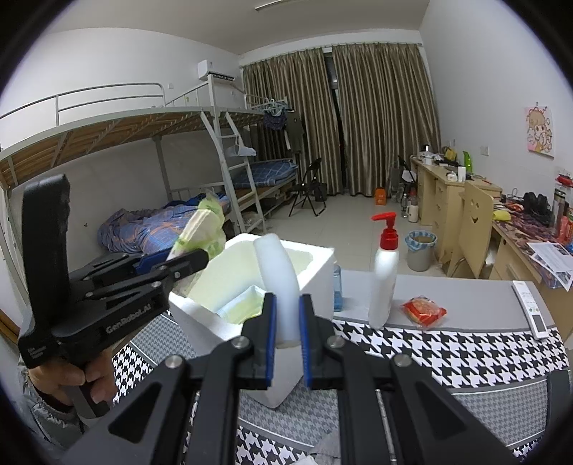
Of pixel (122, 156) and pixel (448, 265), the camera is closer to pixel (448, 265).
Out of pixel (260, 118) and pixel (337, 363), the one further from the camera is pixel (260, 118).
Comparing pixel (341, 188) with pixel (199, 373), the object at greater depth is pixel (341, 188).
